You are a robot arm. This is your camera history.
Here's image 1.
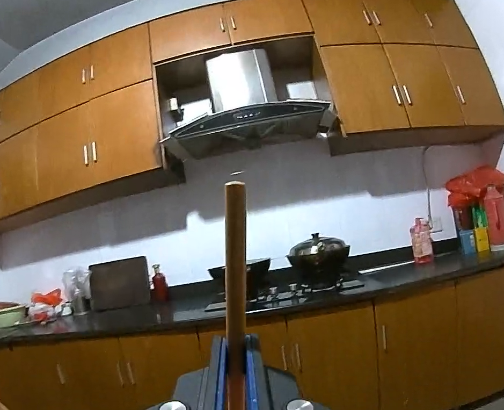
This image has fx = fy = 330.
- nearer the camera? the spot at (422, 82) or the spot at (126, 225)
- The spot at (422, 82).
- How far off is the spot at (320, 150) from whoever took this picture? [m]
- Approx. 1.97m.
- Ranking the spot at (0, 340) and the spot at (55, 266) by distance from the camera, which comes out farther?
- The spot at (55, 266).
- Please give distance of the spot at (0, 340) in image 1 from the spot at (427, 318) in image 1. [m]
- Approx. 2.18m.
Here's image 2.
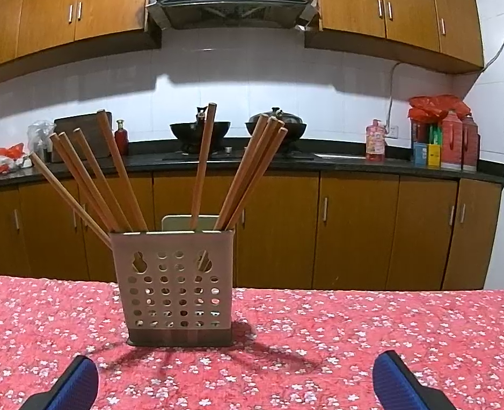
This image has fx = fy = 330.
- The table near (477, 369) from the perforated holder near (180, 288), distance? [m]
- Approx. 0.38m.
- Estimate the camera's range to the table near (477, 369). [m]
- Approx. 0.30m.
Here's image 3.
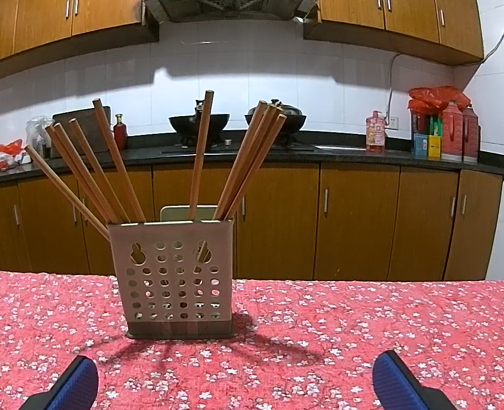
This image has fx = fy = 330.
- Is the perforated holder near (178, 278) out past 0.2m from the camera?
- Yes.
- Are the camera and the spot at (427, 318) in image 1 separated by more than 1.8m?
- No.
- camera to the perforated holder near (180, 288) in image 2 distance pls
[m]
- Approx. 0.34m.
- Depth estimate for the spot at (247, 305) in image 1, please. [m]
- Approx. 1.39m.
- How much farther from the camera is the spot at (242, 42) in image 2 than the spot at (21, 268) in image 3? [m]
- 0.41m.
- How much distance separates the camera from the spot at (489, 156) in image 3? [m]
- Approx. 1.66m.
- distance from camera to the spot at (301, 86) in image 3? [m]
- Approx. 1.96m.
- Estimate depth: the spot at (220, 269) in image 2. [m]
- Approx. 0.34m.
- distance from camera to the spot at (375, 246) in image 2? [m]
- Approx. 1.59m.
